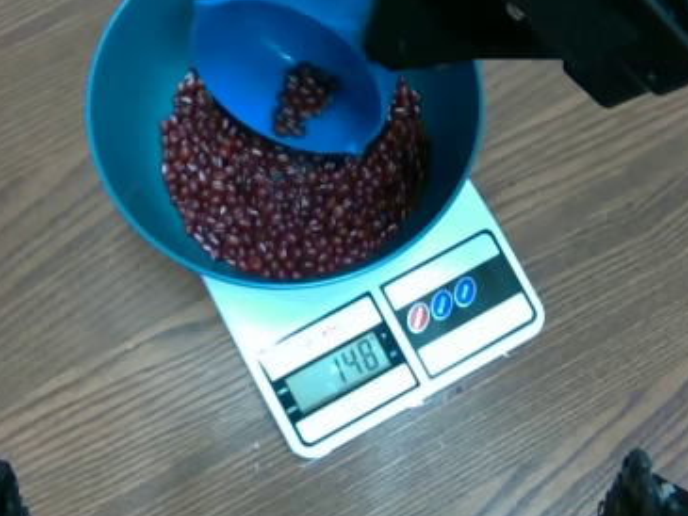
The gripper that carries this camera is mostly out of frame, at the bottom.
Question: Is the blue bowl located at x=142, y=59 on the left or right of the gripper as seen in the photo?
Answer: Left

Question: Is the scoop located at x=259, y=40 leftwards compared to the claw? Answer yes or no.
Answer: Yes

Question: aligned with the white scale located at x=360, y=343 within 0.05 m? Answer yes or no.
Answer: No

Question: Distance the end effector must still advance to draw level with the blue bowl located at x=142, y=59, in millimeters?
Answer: Approximately 234 mm

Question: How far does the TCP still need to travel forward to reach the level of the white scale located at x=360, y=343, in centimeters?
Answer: Approximately 20.3 cm

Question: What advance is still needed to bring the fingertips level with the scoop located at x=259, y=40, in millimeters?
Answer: Approximately 209 mm

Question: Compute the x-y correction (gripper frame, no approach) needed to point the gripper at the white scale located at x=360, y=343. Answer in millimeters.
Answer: Right by 20 mm; down by 99 mm

